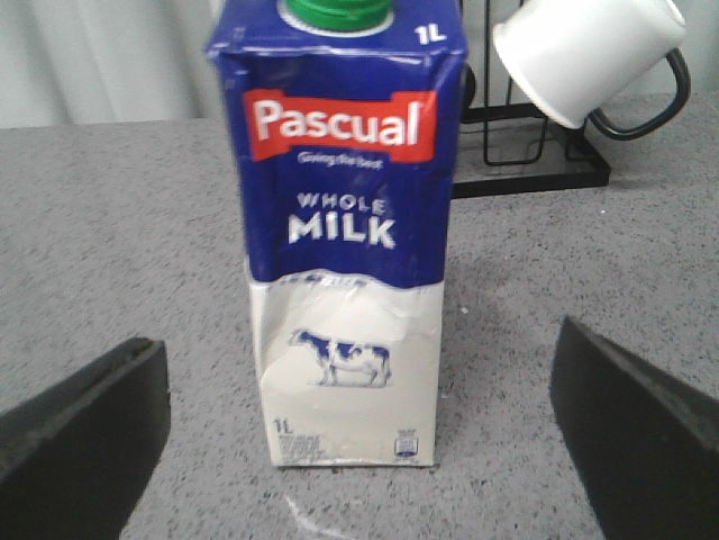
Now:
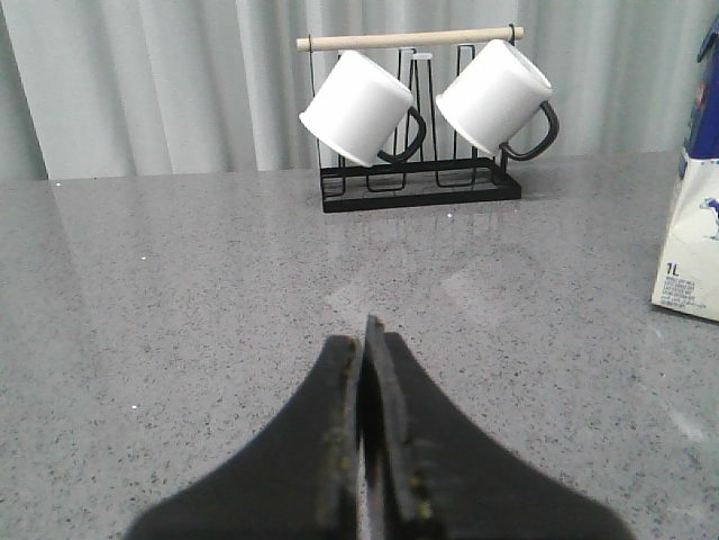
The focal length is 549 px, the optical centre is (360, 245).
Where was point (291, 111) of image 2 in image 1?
hidden
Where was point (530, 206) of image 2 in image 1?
[624, 202]
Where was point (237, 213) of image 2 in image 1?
[198, 208]
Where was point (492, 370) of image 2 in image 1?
out of view
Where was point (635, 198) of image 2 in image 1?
out of view
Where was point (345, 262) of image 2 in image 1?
hidden
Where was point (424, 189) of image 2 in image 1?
[463, 163]
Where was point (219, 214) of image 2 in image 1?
[173, 210]
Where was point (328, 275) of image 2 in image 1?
hidden
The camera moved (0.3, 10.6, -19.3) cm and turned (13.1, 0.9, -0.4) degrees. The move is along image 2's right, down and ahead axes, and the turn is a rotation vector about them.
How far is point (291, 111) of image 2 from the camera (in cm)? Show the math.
Match in image 1: hidden, so can't triangulate
Estimated depth ~ 76.1 cm
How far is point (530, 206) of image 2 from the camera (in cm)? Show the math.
Match in image 1: (624, 202)
Lens distortion: small
Corrected for the turn = (624, 202) rotated by (-13.1, -0.9, 0.4) degrees = (616, 330)
Parallax in y = 330 - 206 = 124 px
Pixels from centre = 330 - 245 = 85 px
Depth = (focal length * move down - pixels from centre * move ahead) / parallax = (549 * 10.6 - 85 * (-19.3)) / 124 = (5819.4 - (-1640.5)) / 124 = 7459.9 / 124 = 60.2 cm
